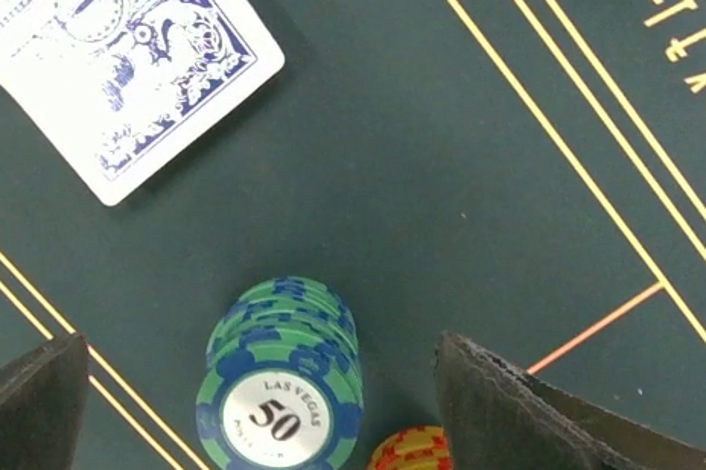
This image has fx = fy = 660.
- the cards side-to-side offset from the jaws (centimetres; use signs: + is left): 4
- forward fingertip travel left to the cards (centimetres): 8
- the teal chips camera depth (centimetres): 16
